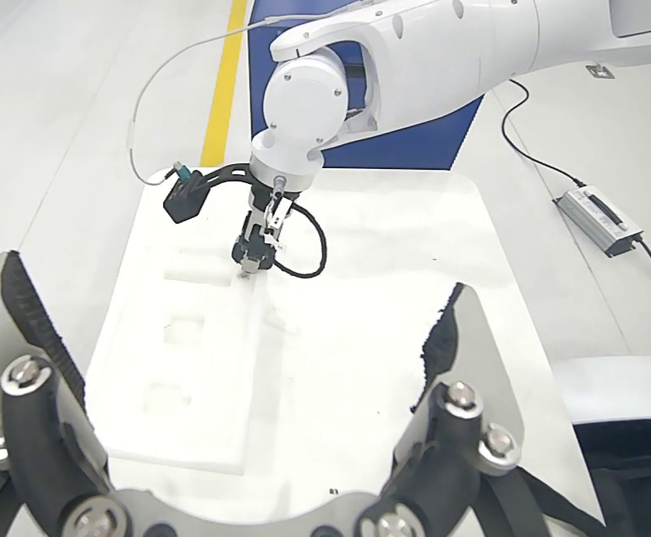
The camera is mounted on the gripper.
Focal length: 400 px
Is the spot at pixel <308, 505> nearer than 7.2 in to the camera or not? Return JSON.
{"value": false}
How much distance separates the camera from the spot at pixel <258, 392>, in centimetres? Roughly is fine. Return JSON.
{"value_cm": 49}
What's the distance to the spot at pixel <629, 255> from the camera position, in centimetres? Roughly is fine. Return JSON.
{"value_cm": 155}
